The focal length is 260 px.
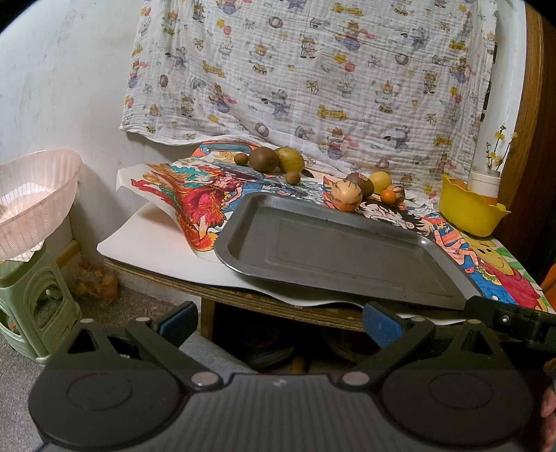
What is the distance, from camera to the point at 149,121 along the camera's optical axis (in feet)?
1.922

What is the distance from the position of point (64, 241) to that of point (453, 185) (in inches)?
52.28

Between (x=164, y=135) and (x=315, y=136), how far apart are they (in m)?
0.398

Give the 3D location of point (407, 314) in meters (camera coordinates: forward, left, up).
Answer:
(0.208, -0.116, -0.066)

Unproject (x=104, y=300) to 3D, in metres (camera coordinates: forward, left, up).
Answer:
(0.839, 0.709, -0.238)

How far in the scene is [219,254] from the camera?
0.203 m

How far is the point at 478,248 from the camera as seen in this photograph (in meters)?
0.445

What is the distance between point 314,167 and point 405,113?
275 millimetres

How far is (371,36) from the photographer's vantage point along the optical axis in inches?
17.47

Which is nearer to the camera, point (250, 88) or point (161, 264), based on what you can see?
point (161, 264)

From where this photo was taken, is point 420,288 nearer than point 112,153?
Yes

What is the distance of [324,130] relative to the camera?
0.570 meters

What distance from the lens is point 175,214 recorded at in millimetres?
235

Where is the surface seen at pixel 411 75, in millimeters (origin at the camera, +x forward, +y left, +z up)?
(477, -322, 410)

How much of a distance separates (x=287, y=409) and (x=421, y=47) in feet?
2.420

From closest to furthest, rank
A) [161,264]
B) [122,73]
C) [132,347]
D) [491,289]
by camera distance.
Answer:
[132,347]
[161,264]
[491,289]
[122,73]

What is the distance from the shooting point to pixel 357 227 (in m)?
0.372

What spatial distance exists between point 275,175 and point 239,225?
27.5 centimetres

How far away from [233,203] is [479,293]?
337 mm

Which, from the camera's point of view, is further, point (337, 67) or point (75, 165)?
point (75, 165)

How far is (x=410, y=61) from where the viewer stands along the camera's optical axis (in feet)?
1.506

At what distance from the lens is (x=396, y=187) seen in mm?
529

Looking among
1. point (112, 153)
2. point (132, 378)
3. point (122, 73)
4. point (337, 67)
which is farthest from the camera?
point (112, 153)
